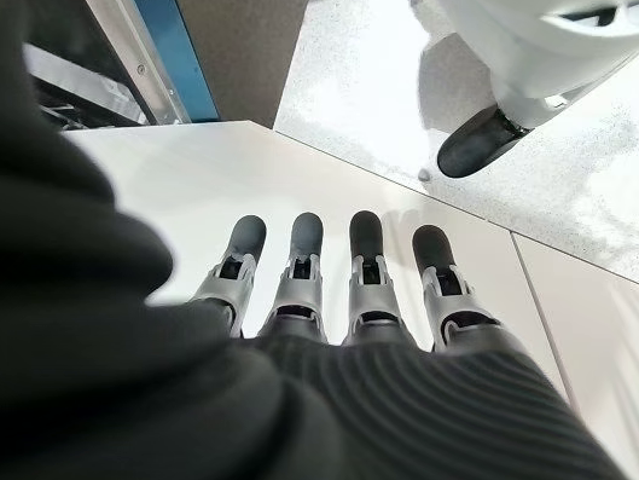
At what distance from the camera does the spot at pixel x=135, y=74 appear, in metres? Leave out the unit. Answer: 0.339
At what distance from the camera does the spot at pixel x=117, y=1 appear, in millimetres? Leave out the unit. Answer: 290
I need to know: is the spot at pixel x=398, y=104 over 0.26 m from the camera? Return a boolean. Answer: true
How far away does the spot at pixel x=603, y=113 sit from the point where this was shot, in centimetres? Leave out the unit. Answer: 44.8
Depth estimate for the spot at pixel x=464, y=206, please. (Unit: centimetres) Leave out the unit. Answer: 53.6
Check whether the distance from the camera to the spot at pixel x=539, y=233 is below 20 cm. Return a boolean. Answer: false
